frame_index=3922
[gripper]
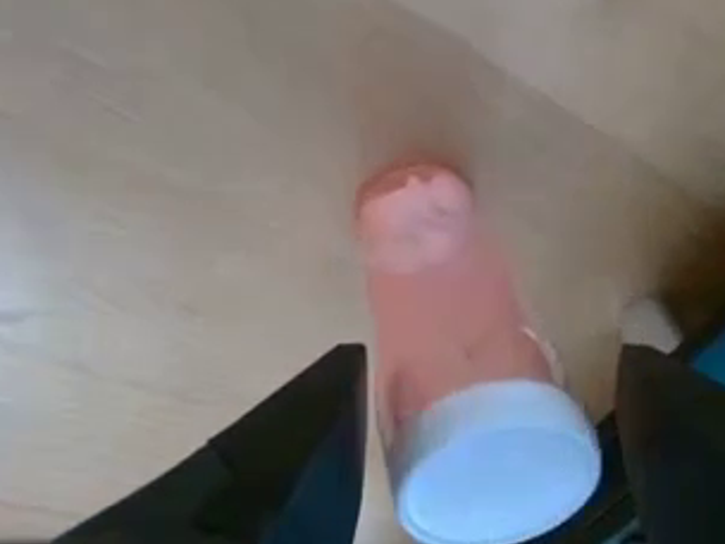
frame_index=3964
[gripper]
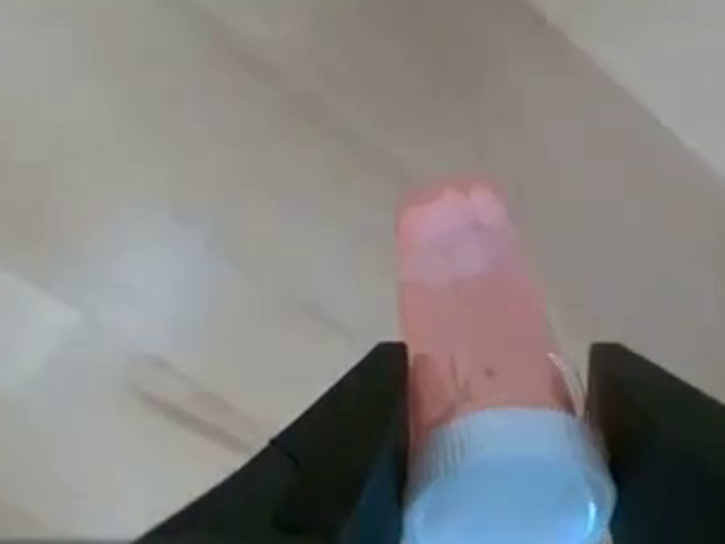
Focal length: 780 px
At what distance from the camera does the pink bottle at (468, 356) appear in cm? It's roughly 9.9 cm from the lens.
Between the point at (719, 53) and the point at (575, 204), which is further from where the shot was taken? The more distant is the point at (575, 204).
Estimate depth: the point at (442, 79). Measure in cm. The point at (442, 79) sits about 16.4 cm away.
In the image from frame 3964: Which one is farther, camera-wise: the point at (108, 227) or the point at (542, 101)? The point at (108, 227) is the more distant one.
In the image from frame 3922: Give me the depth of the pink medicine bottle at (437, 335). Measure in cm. Looks like 10.8 cm.
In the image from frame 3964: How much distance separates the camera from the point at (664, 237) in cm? Estimated at 17.7 cm.
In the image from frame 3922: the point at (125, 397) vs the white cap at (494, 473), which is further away I'd go with the point at (125, 397).
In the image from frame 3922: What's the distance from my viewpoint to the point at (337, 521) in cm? Maybe 8.5 cm.
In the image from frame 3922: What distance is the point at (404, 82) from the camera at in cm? Maybe 12.5 cm.
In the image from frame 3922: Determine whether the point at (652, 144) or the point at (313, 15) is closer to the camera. The point at (313, 15), I think.
